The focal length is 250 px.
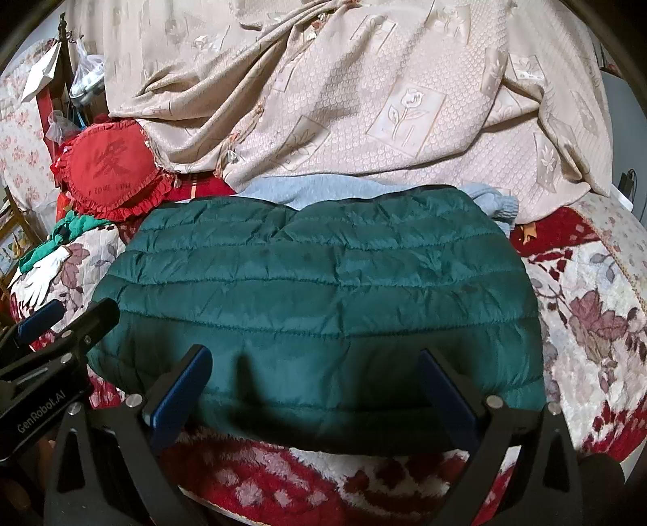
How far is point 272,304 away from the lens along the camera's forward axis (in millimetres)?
155

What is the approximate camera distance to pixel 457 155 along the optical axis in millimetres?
386

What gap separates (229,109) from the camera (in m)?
0.449

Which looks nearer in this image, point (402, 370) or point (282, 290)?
point (402, 370)

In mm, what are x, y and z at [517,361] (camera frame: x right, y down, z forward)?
(130, 54, 111)

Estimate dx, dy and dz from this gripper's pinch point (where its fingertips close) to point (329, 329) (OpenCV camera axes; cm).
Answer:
(0.9, -0.5, 1.4)

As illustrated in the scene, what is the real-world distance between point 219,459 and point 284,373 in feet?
0.432

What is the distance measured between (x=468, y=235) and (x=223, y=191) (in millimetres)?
511

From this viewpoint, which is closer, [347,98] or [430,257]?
[430,257]

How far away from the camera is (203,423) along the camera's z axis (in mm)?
139

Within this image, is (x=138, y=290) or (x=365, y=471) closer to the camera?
(x=365, y=471)

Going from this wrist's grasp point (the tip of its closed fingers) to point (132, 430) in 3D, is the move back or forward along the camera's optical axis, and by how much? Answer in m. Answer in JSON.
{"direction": "back", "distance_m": 0.081}

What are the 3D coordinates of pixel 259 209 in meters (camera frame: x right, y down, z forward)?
(-0.057, -0.071, 0.254)

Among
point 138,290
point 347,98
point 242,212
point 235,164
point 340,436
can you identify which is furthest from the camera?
point 235,164

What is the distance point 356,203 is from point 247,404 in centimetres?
22.3

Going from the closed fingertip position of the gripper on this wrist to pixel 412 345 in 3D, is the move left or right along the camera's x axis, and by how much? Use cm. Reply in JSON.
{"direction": "right", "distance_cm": 5.6}

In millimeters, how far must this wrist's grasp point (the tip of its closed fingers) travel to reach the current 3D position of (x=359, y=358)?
27

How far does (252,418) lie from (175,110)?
0.646 m

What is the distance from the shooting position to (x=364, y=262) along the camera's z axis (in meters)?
0.183

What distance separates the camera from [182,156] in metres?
0.506

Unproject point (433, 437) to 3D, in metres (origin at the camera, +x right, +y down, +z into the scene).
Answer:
(0.069, 0.092, 0.108)

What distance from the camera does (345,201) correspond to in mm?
267

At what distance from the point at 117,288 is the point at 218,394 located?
18.2 centimetres

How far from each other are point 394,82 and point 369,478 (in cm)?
62.3

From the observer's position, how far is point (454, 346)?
0.126 meters

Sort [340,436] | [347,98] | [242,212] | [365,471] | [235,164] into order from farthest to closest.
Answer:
[235,164], [347,98], [242,212], [365,471], [340,436]

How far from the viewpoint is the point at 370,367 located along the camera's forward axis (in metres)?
0.127
